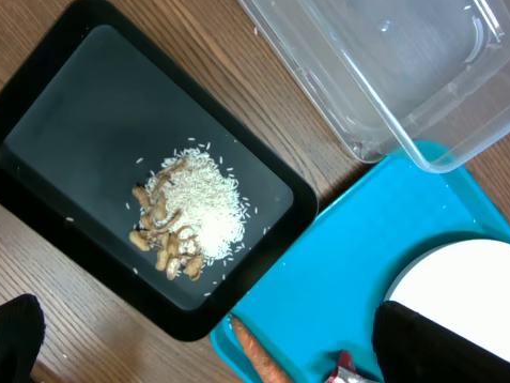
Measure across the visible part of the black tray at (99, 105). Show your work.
Actual span ≈ 27.1 cm
Edges: (17, 71), (256, 281)
Apparent span = √((256 − 17)² + (281 − 71)²) = 318 px
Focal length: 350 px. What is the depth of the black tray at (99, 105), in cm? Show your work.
Distance = focal length × actual span ÷ apparent span = 350 × 27.1 ÷ 318 = 29.8 cm
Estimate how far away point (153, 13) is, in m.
0.312
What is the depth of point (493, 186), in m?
0.355
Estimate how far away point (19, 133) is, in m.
0.320
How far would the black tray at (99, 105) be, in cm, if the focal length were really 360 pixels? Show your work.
Distance = focal length × actual span ÷ apparent span = 360 × 27.1 ÷ 318 = 30.7 cm
